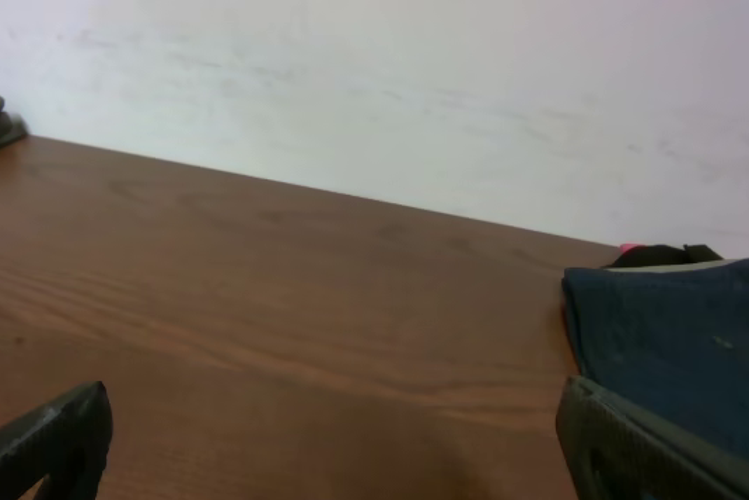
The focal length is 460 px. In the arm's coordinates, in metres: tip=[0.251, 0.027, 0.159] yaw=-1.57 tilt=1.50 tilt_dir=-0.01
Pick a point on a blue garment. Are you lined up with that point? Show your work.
Blue garment: pixel (675, 334)
Going straight down, the gripper lands: below the picture
Gap right in the picture ~ 0.300 m
Gap up in the picture ~ 0.230 m
Picture right, in the arm's axes = (cos(yaw), sin(yaw)) = (cos(-1.57), sin(-1.57)) = (0.001, -1.000)
Picture up, in the arm's axes = (-sin(yaw), cos(yaw)) = (1.000, 0.001)
Move = gap right * picture right + gap up * picture up = 0.300 * (0.001, -1.000) + 0.230 * (1.000, 0.001) = (0.230, -0.300) m
Goal = tip + move = (0.251, 0.027) + (0.230, -0.300) = (0.481, -0.273) m
Distance to move = sqrt(0.230**2 + (-0.300)**2) = 0.378 m
Lined up (within 0.02 m)? 0.378 >= 0.02, so no
